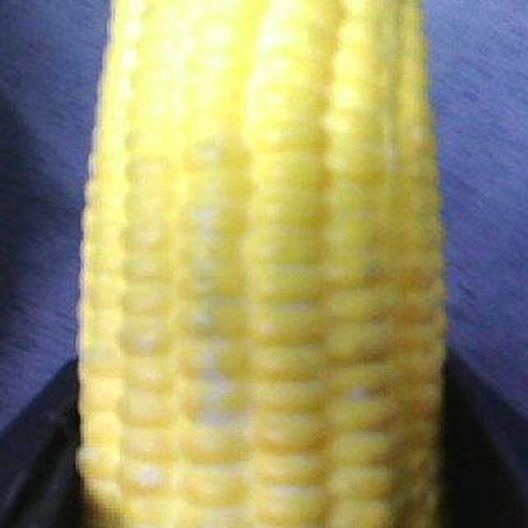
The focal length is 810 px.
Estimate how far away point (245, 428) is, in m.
0.077
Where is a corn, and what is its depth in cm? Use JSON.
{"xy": [262, 331], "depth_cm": 7.8}
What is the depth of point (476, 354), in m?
0.252
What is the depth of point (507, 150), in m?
0.272
